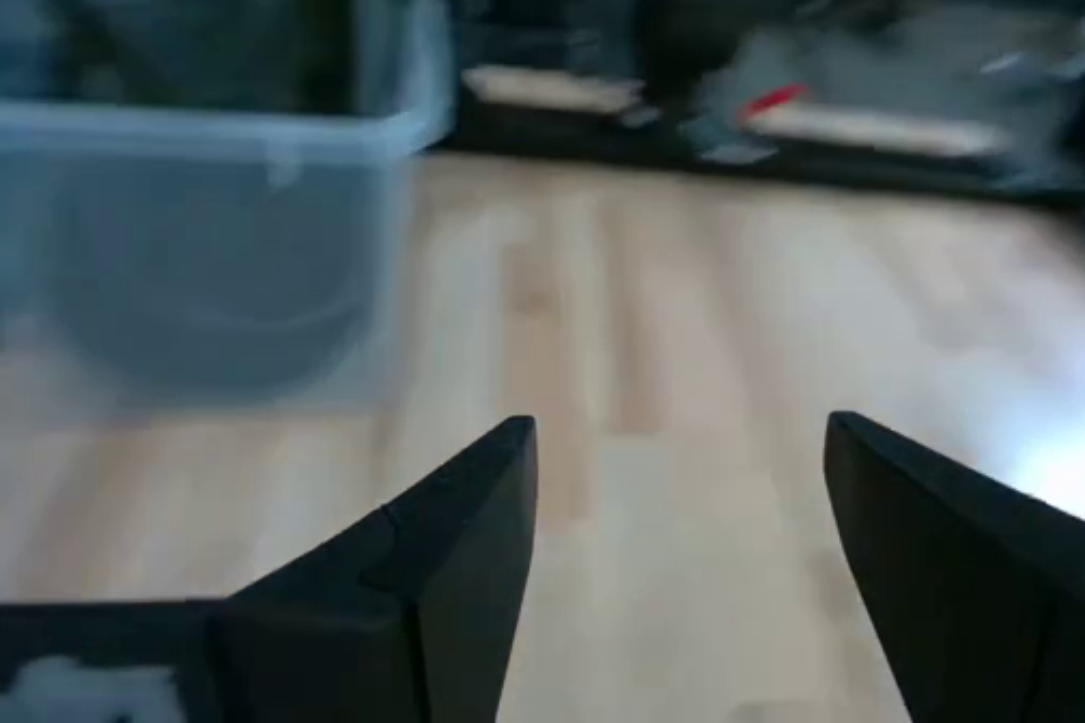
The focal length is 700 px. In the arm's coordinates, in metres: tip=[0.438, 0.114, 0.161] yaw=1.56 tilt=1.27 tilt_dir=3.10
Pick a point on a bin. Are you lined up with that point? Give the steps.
Bin: at (181, 205)
Spot straight below the gripper: below the picture
Offset right in the picture ≈ -0.163 m
Offset up in the picture ≈ 0.145 m
Picture right, in the arm's axes = (cos(yaw), sin(yaw)) = (cos(1.56), sin(1.56)) = (0.011, 1.000)
Picture up, in the arm's axes = (-sin(yaw), cos(yaw)) = (-1.000, 0.011)
Move = offset right × picture right + offset up × picture up = -0.163 × (0.011, 1.000) + 0.145 × (-1.000, 0.011) = (-0.147, -0.161) m
Target = tip + move = (0.438, 0.114) + (-0.147, -0.161) = (0.291, -0.047) m
Distance to move = √((-0.147)² + (-0.161)²) = 0.218 m
Lined up (within 0.02 m)? 0.218 ≥ 0.02, so no
